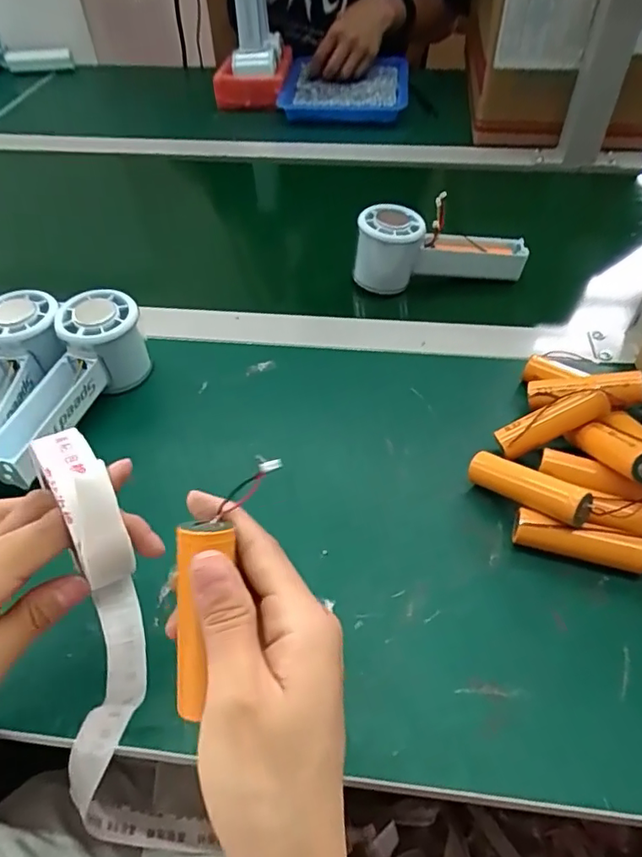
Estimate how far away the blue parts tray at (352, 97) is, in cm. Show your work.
Opposite edges: (277, 95), (408, 94)
Real size ≈ 19.3 cm
Size in pixels = √((408 − 277)² + (95 − 94)²) = 131 px
Focal length ≈ 560 px
Depth = focal length × real size / size in pixels = 560 × 19.3 / 131 = 82.5 cm
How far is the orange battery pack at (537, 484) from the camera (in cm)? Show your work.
Opposite edges: (469, 464), (590, 513)
Real size ≈ 7.8 cm
Size in pixels = √((590 − 469)² + (513 − 464)²) = 131 px
Depth = focal length × real size / size in pixels = 560 × 7.8 / 131 = 33.3 cm
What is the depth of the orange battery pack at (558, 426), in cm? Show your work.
Opposite edges: (499, 447), (606, 395)
Real size ≈ 7.8 cm
Size in pixels = √((606 − 499)² + (447 − 395)²) = 119 px
Depth = focal length × real size / size in pixels = 560 × 7.8 / 119 = 36.7 cm
